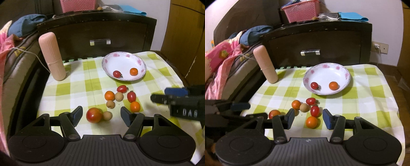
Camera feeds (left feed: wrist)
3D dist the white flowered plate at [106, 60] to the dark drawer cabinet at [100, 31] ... 13 cm
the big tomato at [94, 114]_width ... 4 cm
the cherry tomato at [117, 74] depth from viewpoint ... 35 cm
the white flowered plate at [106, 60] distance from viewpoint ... 40 cm
